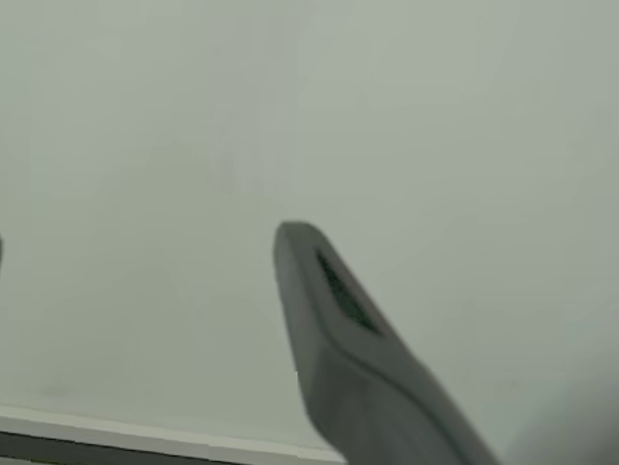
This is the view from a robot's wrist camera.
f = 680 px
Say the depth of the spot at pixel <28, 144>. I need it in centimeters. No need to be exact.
55 centimeters
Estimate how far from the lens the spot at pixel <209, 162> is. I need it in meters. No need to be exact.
0.60 meters
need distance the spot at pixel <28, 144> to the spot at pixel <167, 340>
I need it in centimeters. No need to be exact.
25 centimeters
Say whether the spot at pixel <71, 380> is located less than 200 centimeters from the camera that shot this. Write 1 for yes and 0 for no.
1
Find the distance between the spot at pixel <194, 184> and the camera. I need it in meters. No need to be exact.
0.61 meters
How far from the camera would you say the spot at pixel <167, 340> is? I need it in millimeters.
686 millimeters
